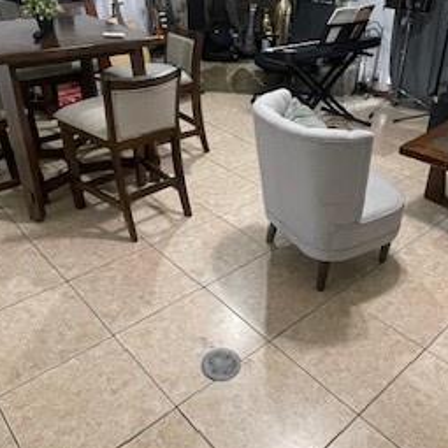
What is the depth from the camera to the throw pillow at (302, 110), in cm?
185.4
